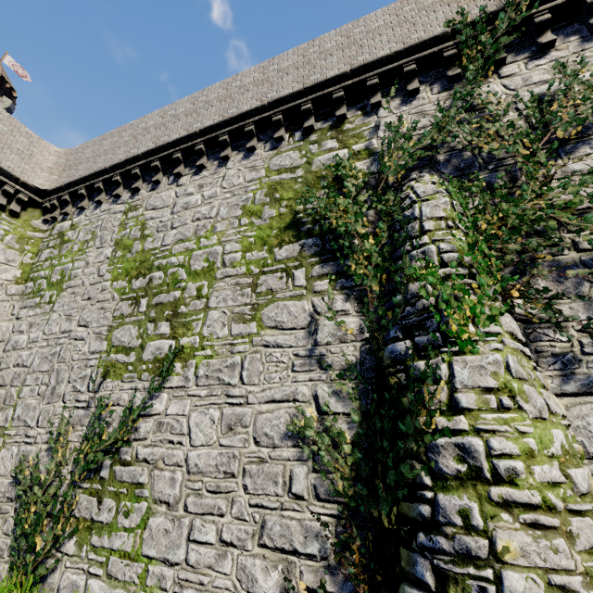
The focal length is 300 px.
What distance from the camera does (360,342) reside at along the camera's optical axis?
6.09 meters

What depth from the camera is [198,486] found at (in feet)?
20.3

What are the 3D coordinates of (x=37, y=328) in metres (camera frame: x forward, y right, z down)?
(10.42, -9.10, 1.12)

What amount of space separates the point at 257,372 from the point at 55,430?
6376 mm

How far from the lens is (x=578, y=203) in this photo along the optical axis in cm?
521

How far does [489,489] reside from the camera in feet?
12.0

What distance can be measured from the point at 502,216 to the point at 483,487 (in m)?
4.67

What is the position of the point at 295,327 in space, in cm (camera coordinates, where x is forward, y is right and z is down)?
(677, -3, 71)

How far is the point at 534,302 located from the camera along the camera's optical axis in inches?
195

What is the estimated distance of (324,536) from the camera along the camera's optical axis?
506cm

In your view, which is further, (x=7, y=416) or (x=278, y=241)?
(x=7, y=416)

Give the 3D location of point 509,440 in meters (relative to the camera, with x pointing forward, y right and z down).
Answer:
(3.82, 2.74, 1.86)

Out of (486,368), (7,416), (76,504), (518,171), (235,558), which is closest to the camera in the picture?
(486,368)

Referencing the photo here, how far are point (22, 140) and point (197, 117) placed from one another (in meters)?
8.51

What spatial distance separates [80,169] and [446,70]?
1433 centimetres

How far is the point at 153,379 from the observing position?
7535 mm

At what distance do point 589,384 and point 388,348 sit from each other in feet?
9.79

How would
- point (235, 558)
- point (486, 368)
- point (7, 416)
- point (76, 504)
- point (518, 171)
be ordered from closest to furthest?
1. point (486, 368)
2. point (235, 558)
3. point (518, 171)
4. point (76, 504)
5. point (7, 416)

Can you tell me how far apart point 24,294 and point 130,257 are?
17.8 ft

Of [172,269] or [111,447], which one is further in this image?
[172,269]

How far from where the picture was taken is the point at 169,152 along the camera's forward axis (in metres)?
10.9

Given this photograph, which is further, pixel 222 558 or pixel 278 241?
pixel 278 241

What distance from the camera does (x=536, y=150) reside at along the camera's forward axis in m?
5.93
